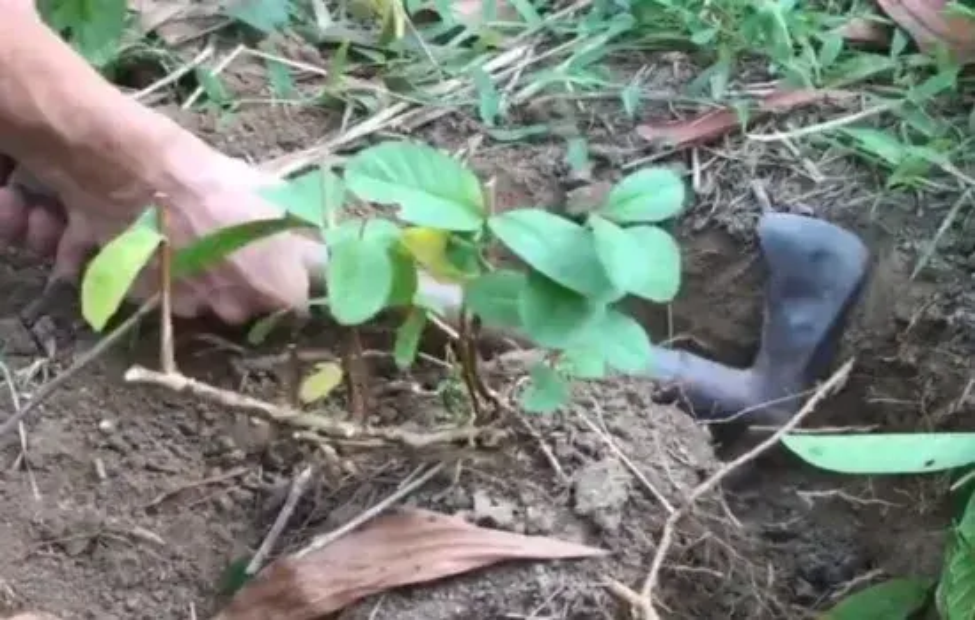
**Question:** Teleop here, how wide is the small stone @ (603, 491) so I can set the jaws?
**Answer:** around 0.03 metres

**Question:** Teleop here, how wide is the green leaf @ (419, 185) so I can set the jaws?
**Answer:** around 0.04 metres

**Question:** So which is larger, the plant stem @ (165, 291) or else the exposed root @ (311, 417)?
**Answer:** the exposed root

